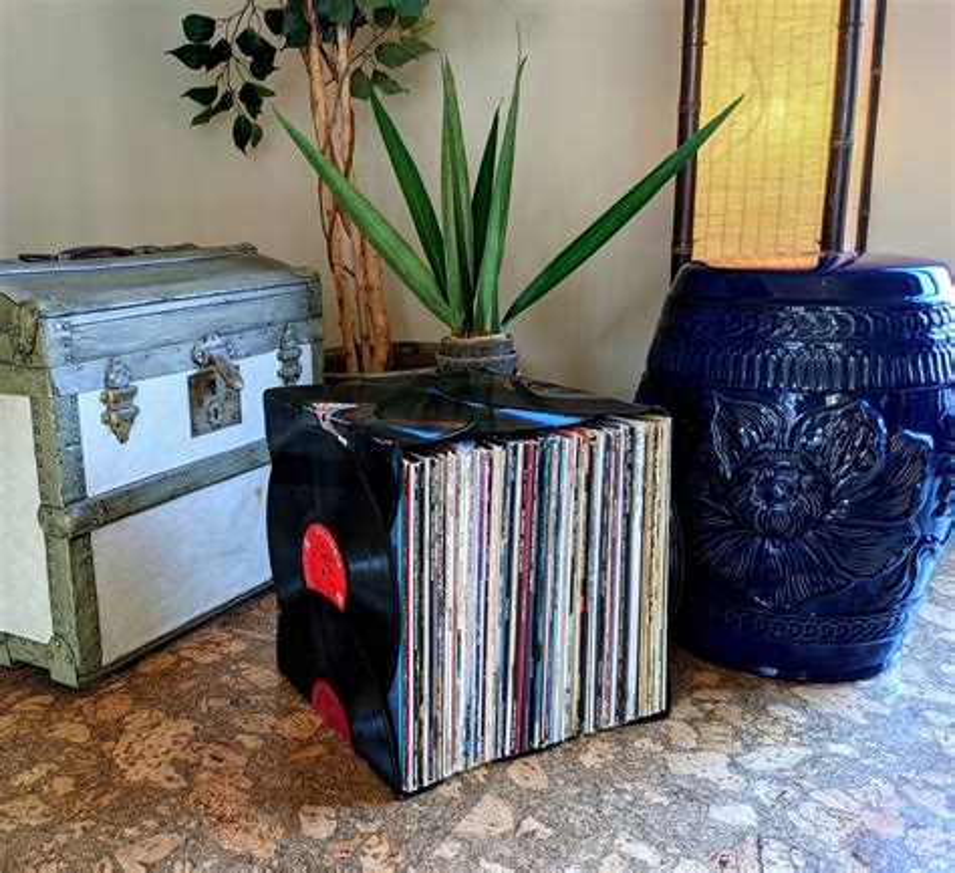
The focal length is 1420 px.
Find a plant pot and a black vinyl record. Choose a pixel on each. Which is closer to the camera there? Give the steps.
Plant pot: pixel (397, 357), depth ≈ 201.9 cm
Black vinyl record: pixel (333, 541), depth ≈ 141.1 cm
Compare the depths: 141.1 < 201.9
Closer: black vinyl record
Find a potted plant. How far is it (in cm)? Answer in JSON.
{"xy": [474, 228], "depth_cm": 177.6}
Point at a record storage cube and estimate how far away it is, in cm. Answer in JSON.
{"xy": [468, 575], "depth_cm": 135.7}
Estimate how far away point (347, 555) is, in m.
1.391
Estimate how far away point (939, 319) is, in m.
1.466
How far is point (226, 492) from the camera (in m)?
1.710
